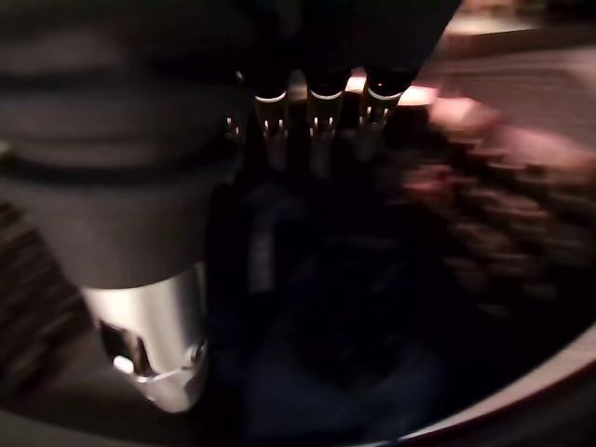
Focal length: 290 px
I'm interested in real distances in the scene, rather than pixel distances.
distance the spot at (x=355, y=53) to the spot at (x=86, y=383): 17.4 cm.
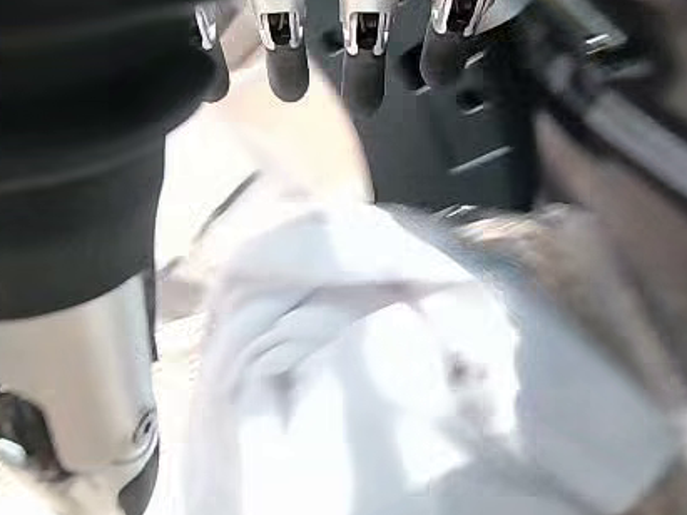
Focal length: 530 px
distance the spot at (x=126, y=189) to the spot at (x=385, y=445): 14.8 cm.
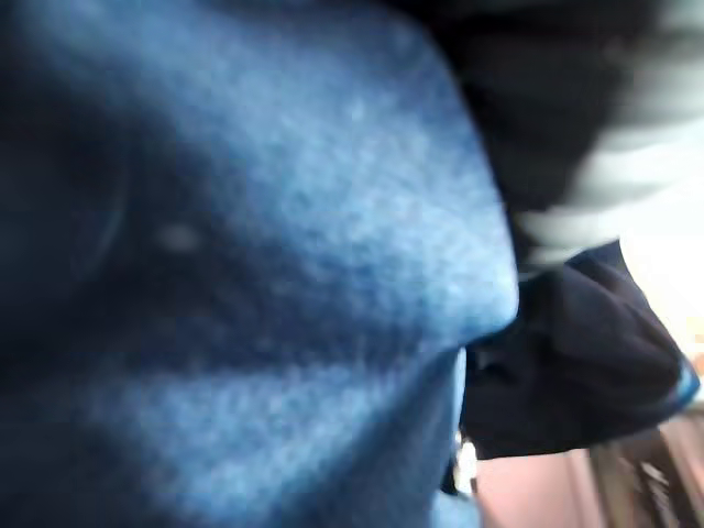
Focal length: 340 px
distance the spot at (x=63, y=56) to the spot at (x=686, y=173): 15.2 cm.
